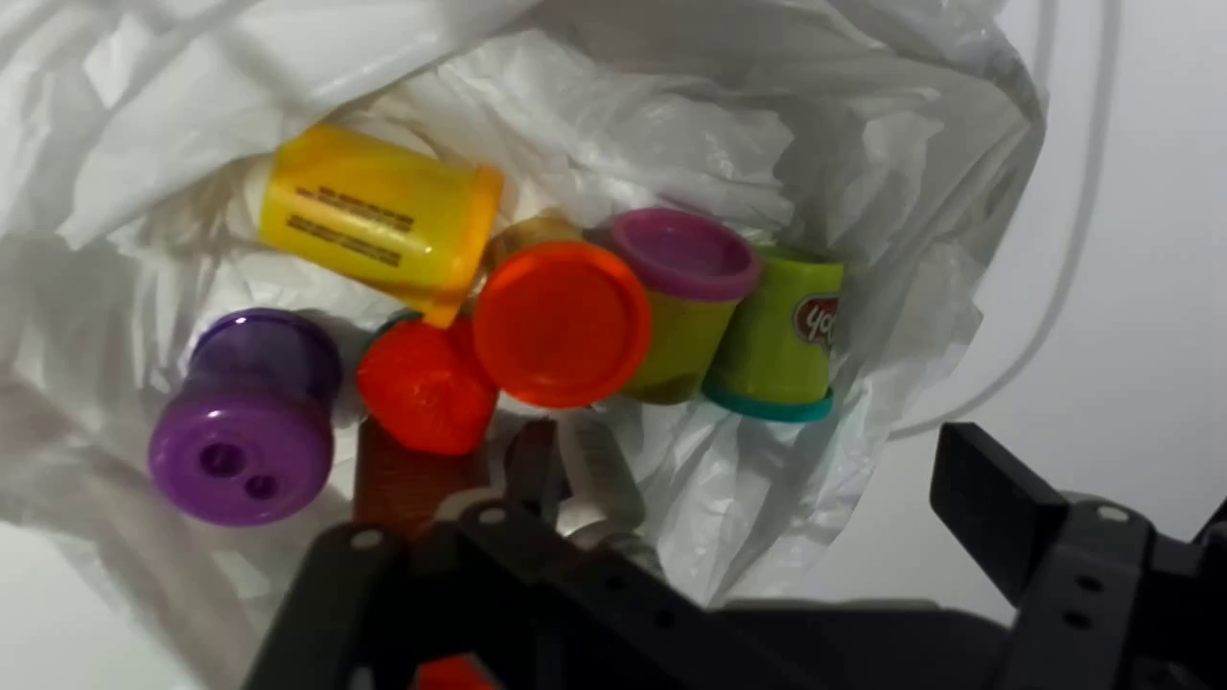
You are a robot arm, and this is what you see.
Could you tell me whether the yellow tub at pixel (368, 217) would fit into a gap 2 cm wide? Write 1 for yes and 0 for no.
0
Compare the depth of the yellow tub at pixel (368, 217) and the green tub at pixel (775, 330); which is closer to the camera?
The yellow tub is nearer the lens.
